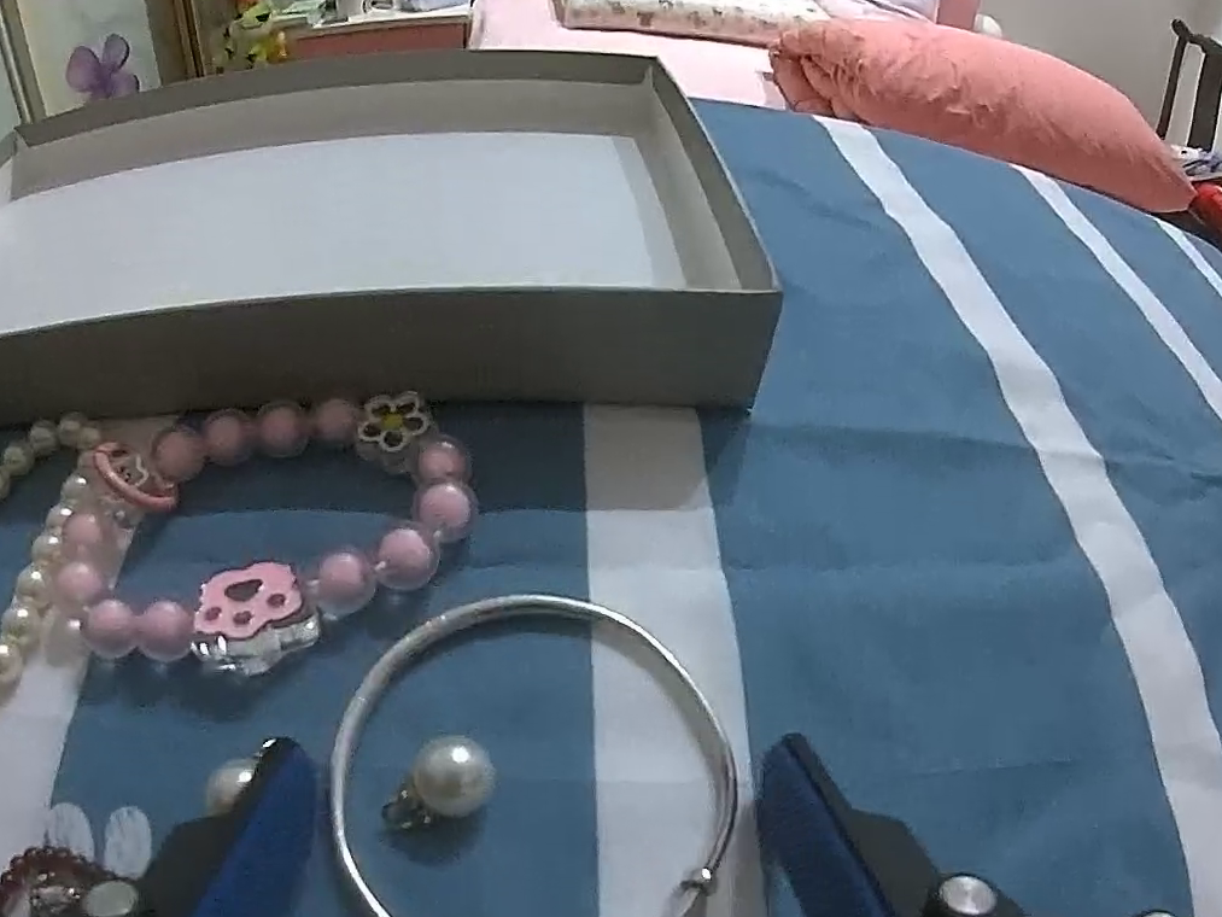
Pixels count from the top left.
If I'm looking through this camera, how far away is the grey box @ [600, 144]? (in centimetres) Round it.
The depth is 28 cm.
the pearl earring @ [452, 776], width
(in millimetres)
Probably around 12 mm.
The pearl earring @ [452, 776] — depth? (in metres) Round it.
It's about 0.11 m away.
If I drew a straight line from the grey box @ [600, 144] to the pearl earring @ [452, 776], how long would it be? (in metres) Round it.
Around 0.27 m.
